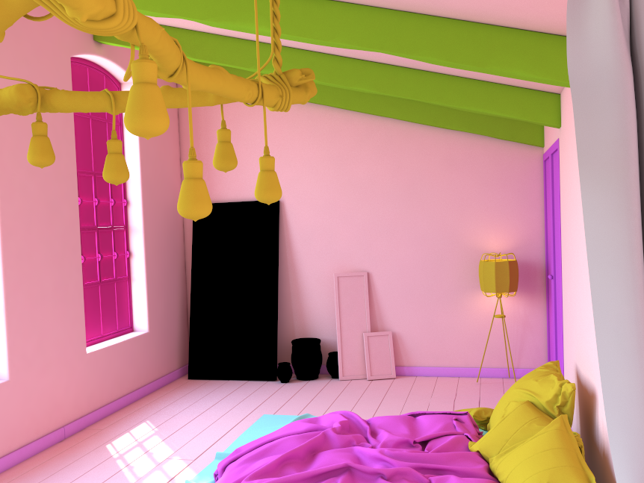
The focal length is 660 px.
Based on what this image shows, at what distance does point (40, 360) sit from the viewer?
19.1 ft

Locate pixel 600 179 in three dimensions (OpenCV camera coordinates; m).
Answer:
(0.81, -0.18, 1.92)

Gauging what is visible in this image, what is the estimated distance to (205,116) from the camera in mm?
8527

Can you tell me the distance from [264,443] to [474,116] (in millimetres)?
4554

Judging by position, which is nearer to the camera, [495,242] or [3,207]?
[3,207]

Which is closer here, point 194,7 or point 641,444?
point 641,444

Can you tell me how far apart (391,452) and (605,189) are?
8.76ft

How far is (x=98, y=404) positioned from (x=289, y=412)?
1.93 metres

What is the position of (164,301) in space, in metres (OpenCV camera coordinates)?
(-1.92, 0.73, 8.09)

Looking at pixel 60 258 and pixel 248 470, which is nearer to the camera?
pixel 248 470

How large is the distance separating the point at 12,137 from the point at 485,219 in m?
5.03

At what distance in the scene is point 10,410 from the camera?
5.43m

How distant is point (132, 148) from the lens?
7.64 m

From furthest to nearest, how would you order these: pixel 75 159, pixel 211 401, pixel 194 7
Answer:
pixel 211 401 → pixel 75 159 → pixel 194 7

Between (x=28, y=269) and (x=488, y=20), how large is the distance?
13.9 feet

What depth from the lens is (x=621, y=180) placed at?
1.87 m

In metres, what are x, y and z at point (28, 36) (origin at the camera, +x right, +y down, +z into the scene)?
(-2.57, -1.79, 5.81)

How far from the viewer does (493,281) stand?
7.24m

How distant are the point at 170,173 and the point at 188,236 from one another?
0.86 meters

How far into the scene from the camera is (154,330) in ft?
25.6

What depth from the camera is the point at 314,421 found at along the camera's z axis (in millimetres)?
5068

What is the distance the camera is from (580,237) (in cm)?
469

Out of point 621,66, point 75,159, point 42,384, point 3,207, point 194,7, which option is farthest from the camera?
point 75,159
